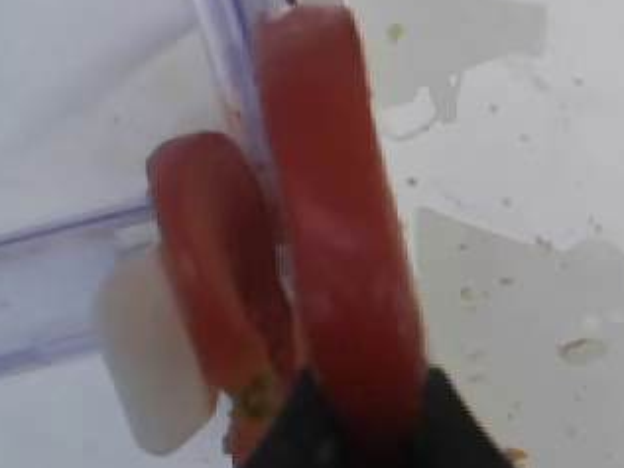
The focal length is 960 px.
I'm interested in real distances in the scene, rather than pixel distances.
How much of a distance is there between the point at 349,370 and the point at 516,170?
13.5 centimetres

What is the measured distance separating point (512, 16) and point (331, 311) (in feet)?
0.439

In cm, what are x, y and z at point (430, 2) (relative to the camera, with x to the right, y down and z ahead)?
(2.6, -5.1, 21.1)

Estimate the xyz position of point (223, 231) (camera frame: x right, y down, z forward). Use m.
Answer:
(-0.016, -0.001, 0.180)

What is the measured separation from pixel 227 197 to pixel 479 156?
0.228 feet

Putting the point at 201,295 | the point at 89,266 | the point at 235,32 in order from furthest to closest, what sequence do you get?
the point at 89,266 > the point at 235,32 > the point at 201,295

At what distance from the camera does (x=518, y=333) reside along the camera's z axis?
24.0cm

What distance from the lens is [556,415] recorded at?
0.814 ft

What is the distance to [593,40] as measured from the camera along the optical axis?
0.213 m

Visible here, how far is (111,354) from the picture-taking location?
180mm

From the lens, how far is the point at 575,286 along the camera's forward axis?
23.5cm

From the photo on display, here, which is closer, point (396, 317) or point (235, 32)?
point (396, 317)

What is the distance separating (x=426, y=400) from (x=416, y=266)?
0.130m

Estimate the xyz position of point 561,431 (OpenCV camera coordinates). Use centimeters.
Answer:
(6.5, 5.2, 25.0)

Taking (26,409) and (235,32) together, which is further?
(26,409)

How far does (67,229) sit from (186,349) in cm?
6.0

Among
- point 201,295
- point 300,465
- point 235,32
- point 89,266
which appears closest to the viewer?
point 300,465

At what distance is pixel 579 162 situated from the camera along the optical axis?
223 mm

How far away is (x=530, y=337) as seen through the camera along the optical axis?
0.788 ft

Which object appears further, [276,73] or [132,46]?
[132,46]

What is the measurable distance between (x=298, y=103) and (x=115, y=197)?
13.9 centimetres

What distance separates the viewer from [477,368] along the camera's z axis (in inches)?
9.61

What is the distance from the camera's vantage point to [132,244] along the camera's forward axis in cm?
23.6
